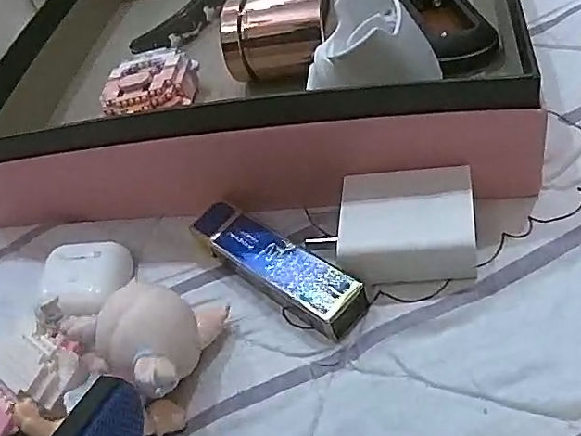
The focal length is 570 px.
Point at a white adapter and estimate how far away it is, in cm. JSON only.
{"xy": [406, 224], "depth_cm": 20.2}
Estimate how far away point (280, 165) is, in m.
0.222
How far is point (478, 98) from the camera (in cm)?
19.4
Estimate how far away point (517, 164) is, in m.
0.214
